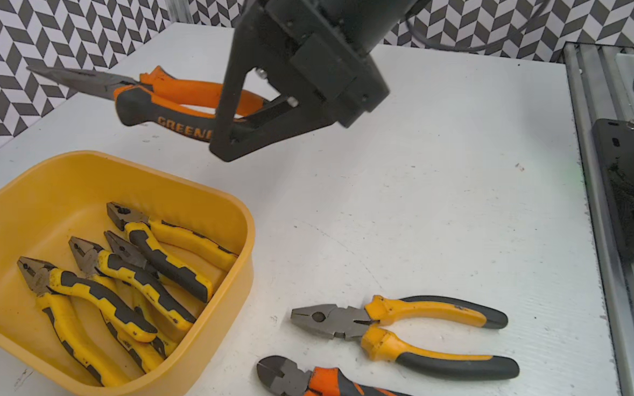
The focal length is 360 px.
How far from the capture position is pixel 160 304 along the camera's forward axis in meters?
0.29

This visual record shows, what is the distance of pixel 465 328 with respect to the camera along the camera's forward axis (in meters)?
0.30

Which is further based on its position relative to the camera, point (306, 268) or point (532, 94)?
point (532, 94)

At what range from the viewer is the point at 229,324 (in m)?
0.29

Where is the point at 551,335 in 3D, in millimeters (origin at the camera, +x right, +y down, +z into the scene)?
(180, 100, 300)

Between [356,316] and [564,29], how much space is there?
1.794 ft

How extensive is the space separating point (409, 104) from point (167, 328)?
0.40m

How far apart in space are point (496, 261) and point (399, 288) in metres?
0.09

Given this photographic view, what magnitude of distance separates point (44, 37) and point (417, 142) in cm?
54.8

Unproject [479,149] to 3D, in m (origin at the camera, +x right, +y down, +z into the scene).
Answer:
(0.185, -0.052, 0.440)

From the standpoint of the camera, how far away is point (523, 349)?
29.2 cm

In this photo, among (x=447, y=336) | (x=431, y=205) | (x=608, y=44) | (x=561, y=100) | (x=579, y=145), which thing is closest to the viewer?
(x=447, y=336)

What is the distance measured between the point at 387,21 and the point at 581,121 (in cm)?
40.1

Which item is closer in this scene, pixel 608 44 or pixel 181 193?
pixel 181 193

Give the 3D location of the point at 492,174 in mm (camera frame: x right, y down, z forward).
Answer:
(187, -24, 415)

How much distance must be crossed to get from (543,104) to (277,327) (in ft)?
1.43

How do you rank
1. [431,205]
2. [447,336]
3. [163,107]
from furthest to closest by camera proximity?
[431,205]
[447,336]
[163,107]

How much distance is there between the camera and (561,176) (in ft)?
1.35

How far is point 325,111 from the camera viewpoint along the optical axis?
0.19 meters

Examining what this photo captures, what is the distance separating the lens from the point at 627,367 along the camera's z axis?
0.28 meters

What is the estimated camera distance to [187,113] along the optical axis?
0.723ft

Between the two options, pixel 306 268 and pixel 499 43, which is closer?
pixel 306 268

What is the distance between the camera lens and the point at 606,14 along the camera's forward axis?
1.811 feet
